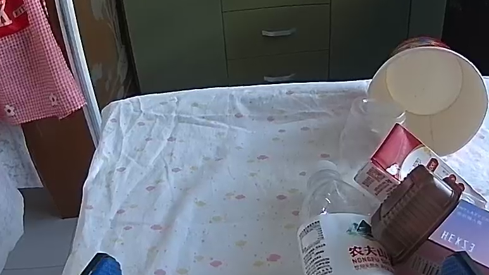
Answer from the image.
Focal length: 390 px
Question: wondering how long the brown tub near (415, 219) is
Answer: 5.8 cm

